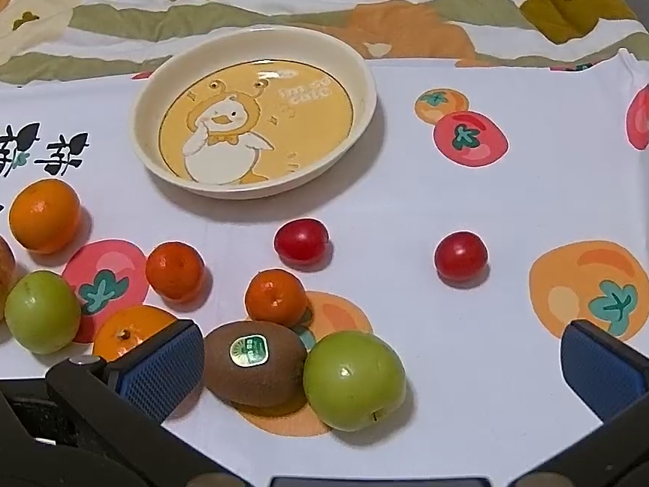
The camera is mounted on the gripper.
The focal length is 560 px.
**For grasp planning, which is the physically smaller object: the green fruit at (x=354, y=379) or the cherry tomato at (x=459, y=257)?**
The cherry tomato.

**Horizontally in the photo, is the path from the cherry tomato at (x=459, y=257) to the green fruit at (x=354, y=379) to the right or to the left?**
Left.

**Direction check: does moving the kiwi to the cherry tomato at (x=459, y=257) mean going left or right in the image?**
Right.

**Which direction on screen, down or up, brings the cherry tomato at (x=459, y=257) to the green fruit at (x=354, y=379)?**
Down.

